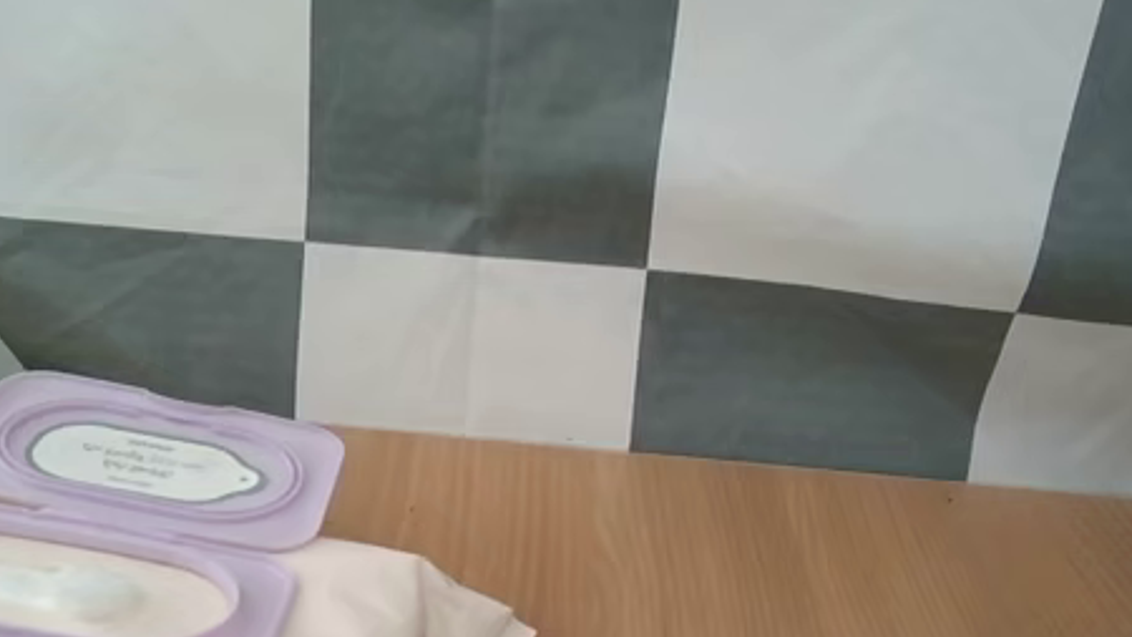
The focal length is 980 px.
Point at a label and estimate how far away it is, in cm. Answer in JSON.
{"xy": [99, 454], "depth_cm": 29.1}
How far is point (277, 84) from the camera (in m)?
0.43
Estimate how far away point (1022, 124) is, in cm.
38.1
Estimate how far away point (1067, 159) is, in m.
0.38
